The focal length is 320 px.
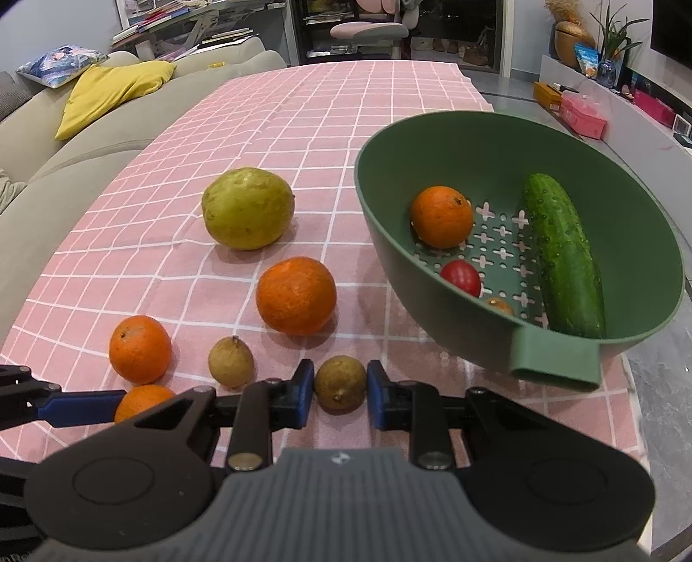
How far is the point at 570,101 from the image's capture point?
1.223 meters

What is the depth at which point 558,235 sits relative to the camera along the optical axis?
0.150 m

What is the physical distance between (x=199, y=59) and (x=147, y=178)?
1.085 m

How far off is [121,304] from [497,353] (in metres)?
0.263

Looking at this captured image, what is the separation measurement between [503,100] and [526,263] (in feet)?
6.401

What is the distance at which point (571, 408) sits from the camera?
0.139 meters

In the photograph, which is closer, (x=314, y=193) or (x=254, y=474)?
(x=254, y=474)

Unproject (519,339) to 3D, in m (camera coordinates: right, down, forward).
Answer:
(0.054, 0.015, 0.087)

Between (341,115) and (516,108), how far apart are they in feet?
5.481

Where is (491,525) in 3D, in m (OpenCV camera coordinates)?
(0.023, 0.036, 0.036)

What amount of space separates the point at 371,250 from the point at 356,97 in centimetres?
36.4

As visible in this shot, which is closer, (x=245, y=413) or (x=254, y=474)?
(x=254, y=474)

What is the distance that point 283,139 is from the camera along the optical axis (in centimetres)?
36.6

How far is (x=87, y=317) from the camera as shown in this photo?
0.218 metres

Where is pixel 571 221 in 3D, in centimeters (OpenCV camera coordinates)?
(13.5, -4.1, 15.2)

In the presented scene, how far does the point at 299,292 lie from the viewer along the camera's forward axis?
6.39 inches

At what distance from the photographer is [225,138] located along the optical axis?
0.403m

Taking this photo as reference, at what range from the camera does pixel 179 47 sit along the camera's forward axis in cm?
121.7

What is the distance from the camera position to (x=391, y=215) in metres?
0.199

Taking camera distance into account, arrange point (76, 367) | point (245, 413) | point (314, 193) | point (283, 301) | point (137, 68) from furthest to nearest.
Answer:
1. point (137, 68)
2. point (314, 193)
3. point (76, 367)
4. point (283, 301)
5. point (245, 413)

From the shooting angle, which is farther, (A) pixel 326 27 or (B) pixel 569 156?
(A) pixel 326 27

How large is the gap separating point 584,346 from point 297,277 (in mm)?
134

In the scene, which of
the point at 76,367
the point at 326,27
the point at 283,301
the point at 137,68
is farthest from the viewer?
the point at 326,27
